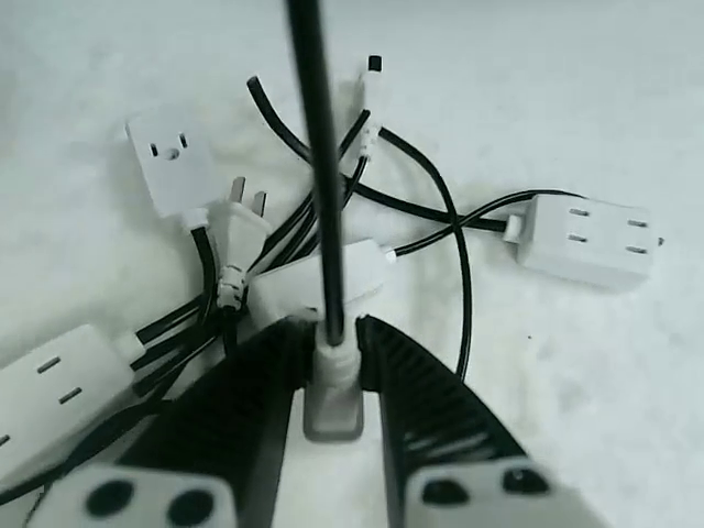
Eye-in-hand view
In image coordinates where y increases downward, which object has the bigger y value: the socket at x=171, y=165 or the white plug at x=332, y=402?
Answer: The white plug
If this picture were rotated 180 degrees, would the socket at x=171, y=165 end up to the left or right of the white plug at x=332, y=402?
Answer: Right
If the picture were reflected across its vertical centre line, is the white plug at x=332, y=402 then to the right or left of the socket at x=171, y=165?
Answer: Left
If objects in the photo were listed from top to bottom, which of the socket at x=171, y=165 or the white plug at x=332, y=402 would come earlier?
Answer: The socket
